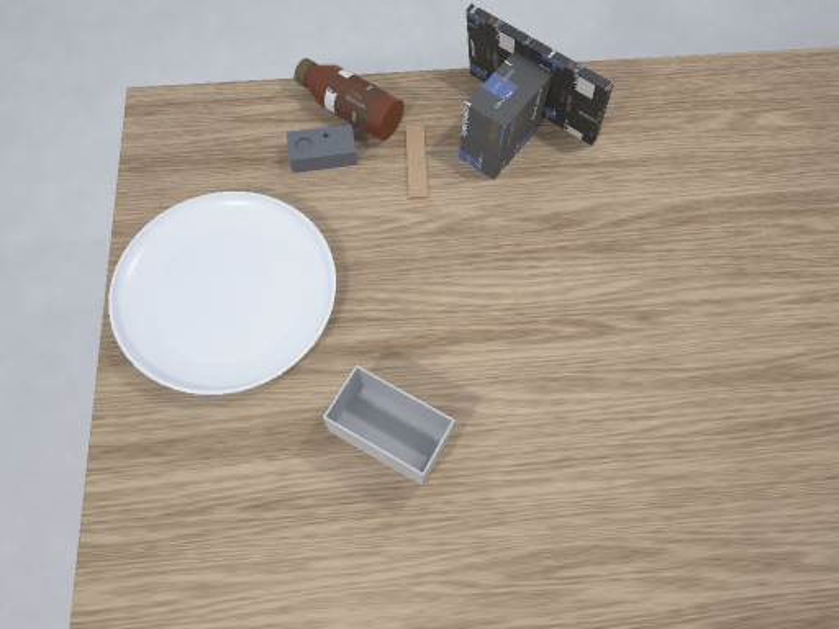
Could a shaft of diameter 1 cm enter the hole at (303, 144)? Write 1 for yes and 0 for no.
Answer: 1
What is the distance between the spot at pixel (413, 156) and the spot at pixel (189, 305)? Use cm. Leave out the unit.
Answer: 29
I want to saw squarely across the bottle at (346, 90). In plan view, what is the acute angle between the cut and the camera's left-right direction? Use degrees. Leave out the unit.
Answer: 58
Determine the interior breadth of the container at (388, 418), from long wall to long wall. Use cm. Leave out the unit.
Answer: 5
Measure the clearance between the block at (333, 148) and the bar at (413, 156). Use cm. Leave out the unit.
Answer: 6
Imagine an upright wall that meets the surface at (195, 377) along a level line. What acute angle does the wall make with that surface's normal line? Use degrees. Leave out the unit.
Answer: 23
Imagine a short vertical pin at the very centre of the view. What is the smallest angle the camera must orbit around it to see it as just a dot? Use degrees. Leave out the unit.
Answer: 23
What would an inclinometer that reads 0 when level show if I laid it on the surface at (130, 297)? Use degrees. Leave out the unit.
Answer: 25
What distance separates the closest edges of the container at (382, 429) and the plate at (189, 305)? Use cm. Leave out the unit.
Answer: 5
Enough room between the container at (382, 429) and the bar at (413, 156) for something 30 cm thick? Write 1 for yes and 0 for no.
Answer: 0
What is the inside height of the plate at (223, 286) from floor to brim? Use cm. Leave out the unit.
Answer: 2
